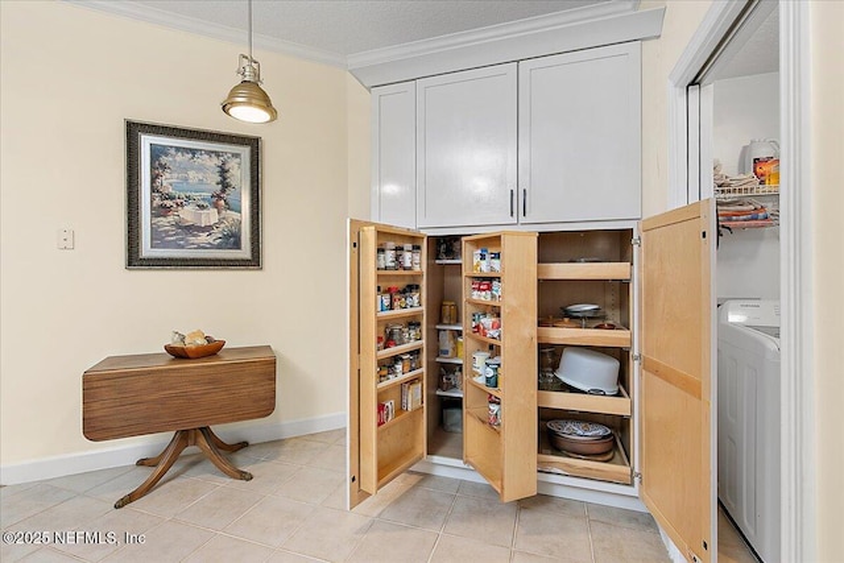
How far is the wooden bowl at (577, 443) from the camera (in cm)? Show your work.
Edges: (549, 442), (615, 441)
Physical size ≈ 34.9 cm
Size in the image = sqrt((615 - 549)^2 + (442 - 441)^2) = 66 px
Focal length ≈ 380 px
Depth = focal length * physical size / size in the image = 380 * 34.9 / 66 = 200.9 cm
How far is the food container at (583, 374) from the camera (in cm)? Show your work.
Edges: (555, 371), (618, 387)
Physical size ≈ 34.3 cm
Size in the image = sqrt((618 - 555)^2 + (387 - 371)^2) = 65 px
Depth = focal length * physical size / size in the image = 380 * 34.3 / 65 = 200.5 cm
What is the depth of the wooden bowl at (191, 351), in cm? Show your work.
Edges: (164, 348), (225, 344)
Physical size ≈ 34.8 cm
Size in the image = sqrt((225 - 164)^2 + (348 - 344)^2) = 61 px
Depth = focal length * physical size / size in the image = 380 * 34.8 / 61 = 216.8 cm
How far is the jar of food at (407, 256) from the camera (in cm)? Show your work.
Edges: (406, 243), (406, 270)
Physical size ≈ 14.7 cm
Size in the image = 270 - 243 = 27 px
Depth = focal length * physical size / size in the image = 380 * 14.7 / 27 = 206.9 cm
